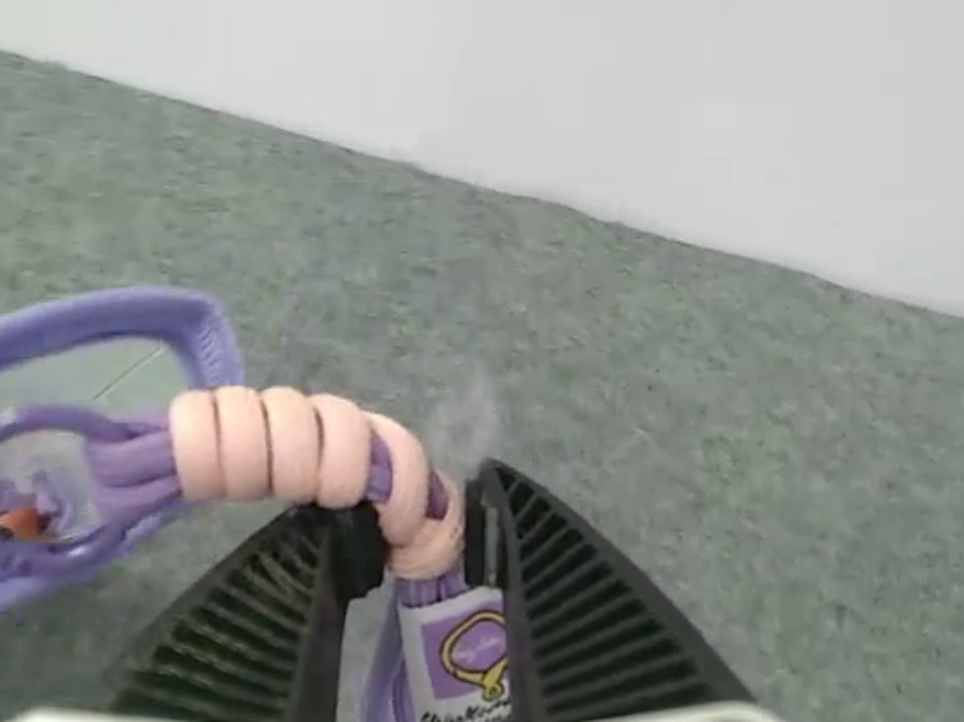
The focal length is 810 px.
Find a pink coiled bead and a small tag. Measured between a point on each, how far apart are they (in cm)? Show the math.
Pink coiled bead: at (296, 445), depth ≈ 10.3 cm
Small tag: at (459, 649), depth ≈ 12.6 cm
Gap in the image plane ≈ 4.0 cm
Depth gap = 12.6 - 10.3 = 2.3 cm
Total distance = √(gap in the image plane² + depth gap²) = √(4.0² + 2.3²) = 4.6 cm
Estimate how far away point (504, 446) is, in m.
0.372
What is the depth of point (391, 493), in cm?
11.2
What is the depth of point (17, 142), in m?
0.419
